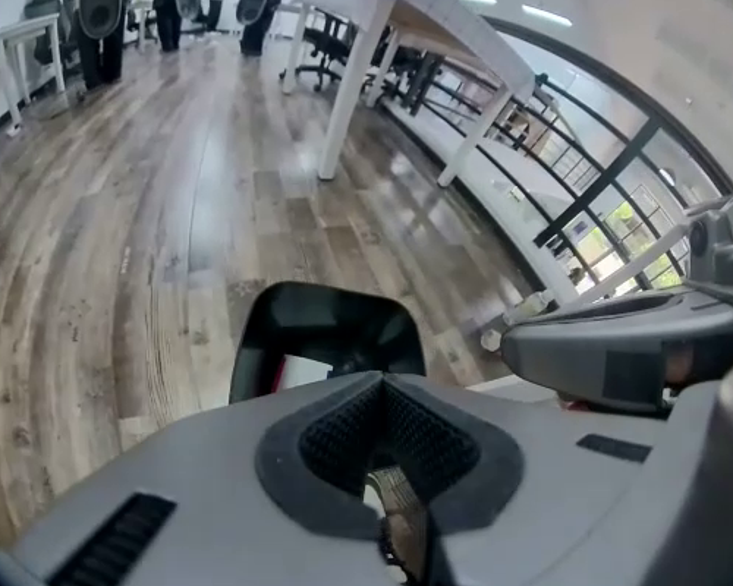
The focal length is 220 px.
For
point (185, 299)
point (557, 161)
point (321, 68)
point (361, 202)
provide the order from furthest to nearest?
point (557, 161) → point (321, 68) → point (361, 202) → point (185, 299)

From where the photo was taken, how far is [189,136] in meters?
0.694

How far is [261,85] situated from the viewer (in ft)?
3.802

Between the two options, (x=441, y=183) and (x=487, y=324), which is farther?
(x=441, y=183)

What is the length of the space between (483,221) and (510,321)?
0.618 m

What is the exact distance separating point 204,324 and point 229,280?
4.86 inches

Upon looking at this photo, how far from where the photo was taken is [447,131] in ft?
4.930

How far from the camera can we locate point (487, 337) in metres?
0.654

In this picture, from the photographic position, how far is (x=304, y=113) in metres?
1.078

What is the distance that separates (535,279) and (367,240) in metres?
0.838

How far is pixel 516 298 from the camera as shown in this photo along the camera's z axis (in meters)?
0.851

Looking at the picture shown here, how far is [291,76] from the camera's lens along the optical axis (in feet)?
3.539

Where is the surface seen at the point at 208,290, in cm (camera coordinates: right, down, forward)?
(-38.2, 0.3, 48.5)

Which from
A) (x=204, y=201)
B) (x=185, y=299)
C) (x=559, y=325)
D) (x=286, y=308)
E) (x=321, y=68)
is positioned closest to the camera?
(x=559, y=325)

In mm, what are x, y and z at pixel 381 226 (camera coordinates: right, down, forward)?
(56, -245, 787)

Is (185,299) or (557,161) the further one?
(557,161)

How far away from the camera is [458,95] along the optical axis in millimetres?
1045

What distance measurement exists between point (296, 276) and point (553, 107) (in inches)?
159.47

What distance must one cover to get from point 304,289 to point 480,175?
1.461 metres

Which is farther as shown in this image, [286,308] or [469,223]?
[469,223]

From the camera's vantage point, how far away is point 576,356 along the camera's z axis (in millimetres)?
67

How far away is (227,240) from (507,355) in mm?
671

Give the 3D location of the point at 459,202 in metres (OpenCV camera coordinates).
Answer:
(0.514, -0.493, 1.098)
